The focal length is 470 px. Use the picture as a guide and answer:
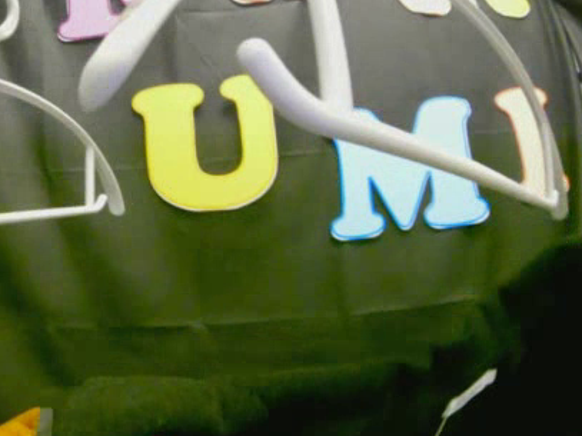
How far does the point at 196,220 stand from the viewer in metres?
0.886

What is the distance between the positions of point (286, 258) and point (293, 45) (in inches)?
20.78

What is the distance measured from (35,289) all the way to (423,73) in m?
1.010

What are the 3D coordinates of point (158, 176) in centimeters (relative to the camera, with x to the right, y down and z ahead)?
(-27.0, -9.6, 90.0)

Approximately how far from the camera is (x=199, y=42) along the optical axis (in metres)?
0.961

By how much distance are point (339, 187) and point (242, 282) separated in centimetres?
28.1

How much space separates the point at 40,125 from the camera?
88.0cm

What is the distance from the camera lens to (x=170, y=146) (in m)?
0.911

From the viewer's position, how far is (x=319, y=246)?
904mm

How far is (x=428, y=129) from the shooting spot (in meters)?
0.971

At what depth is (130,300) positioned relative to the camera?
33.28 inches

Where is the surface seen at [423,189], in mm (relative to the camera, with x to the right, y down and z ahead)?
(286, -57, 935)

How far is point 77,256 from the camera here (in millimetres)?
841

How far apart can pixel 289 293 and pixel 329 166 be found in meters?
0.289

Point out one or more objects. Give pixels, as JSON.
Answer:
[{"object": "white hanger", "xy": [335, 63]}, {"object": "black knit garment", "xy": [235, 420]}]
